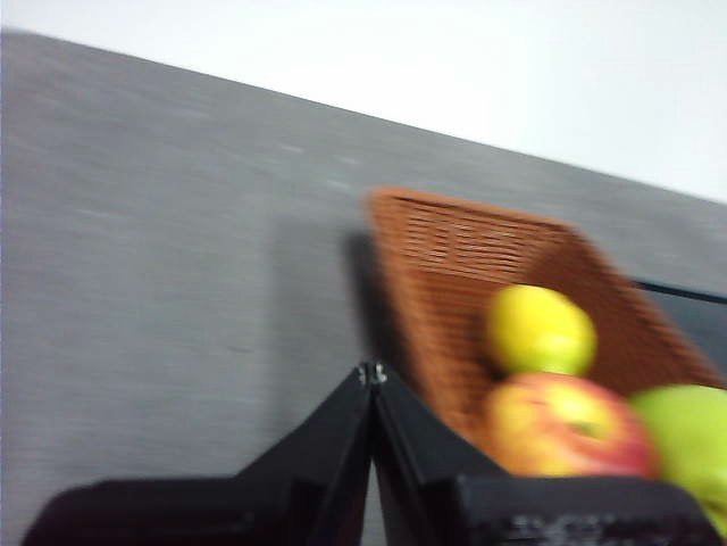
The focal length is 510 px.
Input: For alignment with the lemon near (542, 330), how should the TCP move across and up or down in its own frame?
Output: Aligning the claw with the lemon near (542, 330) in the end effector's frame takes 9.8 centimetres to the right and 6.3 centimetres down.
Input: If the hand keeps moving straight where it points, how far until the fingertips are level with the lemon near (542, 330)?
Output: Close to 15.2 centimetres.
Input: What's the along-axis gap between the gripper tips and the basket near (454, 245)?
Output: About 28.4 centimetres, forward only.
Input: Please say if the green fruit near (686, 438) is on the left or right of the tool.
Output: The answer is right.
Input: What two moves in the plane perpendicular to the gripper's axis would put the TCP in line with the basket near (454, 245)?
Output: The in-plane displacement from the gripper axis to the basket near (454, 245) amounts to 6.7 centimetres to the right and 5.2 centimetres down.
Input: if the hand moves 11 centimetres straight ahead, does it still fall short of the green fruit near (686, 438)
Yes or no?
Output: No.
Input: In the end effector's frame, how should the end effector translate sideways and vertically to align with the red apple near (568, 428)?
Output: In the tool frame, pointing the fingers straight at the red apple near (568, 428) calls for a shift of 8.3 centimetres to the right and 6.6 centimetres down.
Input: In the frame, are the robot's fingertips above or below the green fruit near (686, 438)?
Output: The robot's fingertips appear above the green fruit near (686, 438) in the frame.
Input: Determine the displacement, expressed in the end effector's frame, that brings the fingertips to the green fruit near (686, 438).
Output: Go 14.2 centimetres to the right, 7.9 centimetres down and 7.8 centimetres forward.
